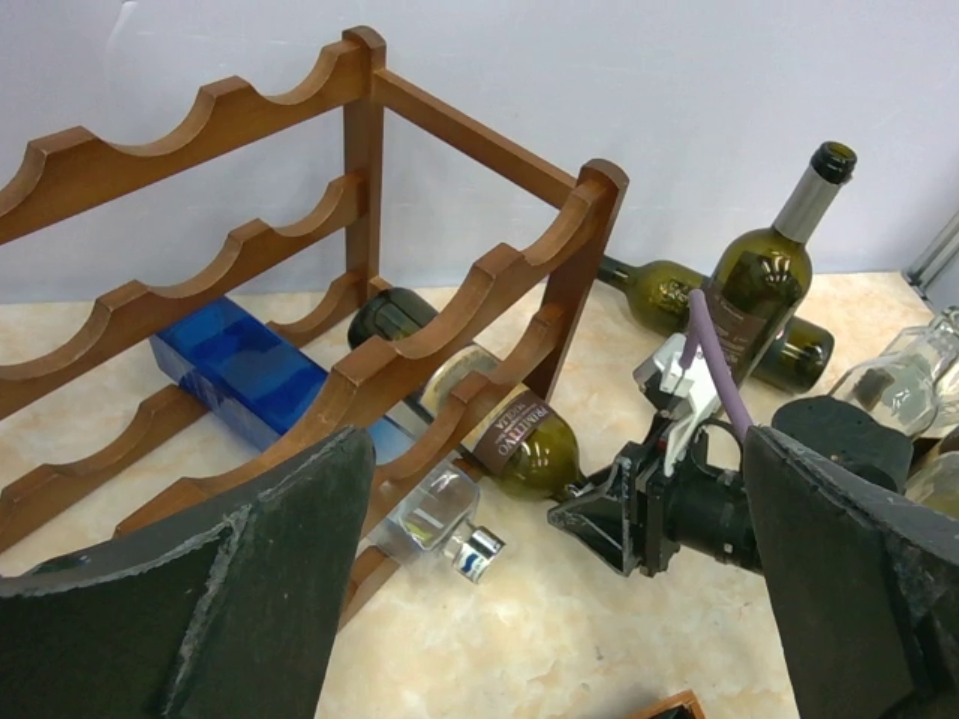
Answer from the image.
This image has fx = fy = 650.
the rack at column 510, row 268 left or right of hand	left
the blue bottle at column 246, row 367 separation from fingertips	15.7 inches
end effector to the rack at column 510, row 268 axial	6.9 inches
